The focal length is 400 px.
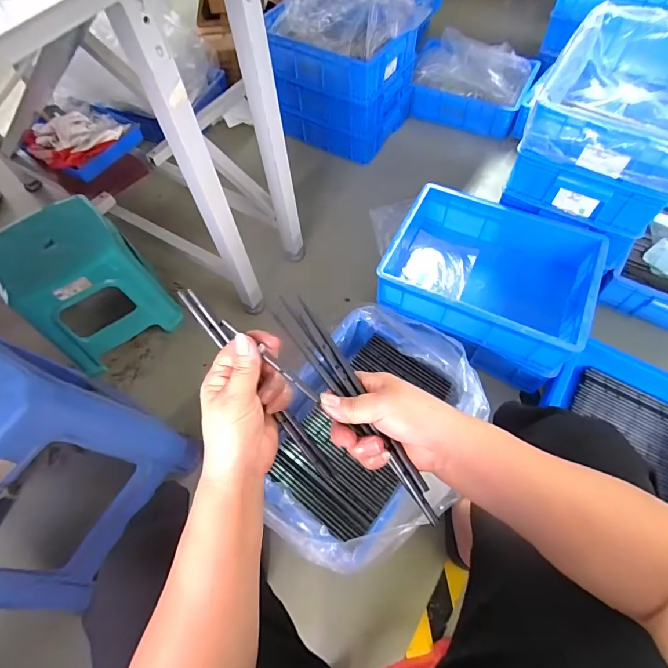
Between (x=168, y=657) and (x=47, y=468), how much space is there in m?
0.817

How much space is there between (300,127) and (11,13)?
1.188 meters

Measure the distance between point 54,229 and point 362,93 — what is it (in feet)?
2.888

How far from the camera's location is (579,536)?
12.14 inches

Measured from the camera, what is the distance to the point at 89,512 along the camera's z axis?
34.51 inches

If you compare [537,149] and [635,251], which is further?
[635,251]

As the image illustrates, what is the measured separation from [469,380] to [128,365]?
2.691ft

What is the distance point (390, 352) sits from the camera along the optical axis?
87.8cm

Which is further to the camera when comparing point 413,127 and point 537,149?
point 413,127

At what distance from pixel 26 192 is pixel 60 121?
41.1 cm

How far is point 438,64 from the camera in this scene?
4.479 feet

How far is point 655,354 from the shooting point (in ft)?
3.603

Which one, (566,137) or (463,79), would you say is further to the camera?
(463,79)

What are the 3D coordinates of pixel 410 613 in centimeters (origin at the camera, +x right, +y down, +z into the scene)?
(13.9, 50.6, 72.1)

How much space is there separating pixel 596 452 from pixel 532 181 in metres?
0.705

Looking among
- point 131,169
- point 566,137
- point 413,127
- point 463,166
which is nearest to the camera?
point 566,137

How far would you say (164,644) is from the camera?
28.2cm

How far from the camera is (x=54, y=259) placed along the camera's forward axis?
2.893 feet

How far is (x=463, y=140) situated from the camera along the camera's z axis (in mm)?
1430

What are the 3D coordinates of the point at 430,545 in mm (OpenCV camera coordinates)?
(185, 404, 761)

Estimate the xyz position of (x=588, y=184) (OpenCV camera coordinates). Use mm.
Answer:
(540, -318, 844)

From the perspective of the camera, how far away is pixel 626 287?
96.9 centimetres

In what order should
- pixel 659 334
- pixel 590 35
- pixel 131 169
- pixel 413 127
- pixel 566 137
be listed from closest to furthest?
pixel 566 137, pixel 590 35, pixel 659 334, pixel 131 169, pixel 413 127
